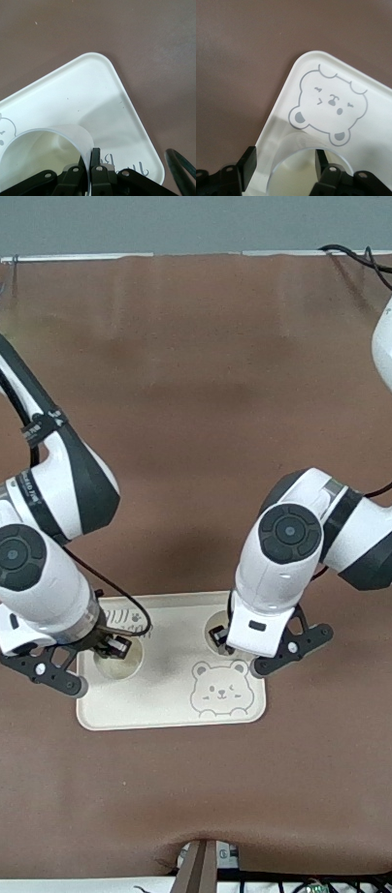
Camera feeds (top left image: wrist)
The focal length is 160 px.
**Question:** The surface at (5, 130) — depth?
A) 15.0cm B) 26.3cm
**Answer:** B)

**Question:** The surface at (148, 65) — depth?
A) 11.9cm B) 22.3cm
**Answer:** B)

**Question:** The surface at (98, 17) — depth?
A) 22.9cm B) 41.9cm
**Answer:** A)

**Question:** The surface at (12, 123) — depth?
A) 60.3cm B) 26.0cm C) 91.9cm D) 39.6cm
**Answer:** B)

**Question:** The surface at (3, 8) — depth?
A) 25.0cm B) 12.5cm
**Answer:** A)

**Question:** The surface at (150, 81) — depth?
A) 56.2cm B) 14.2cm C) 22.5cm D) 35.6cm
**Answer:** C)

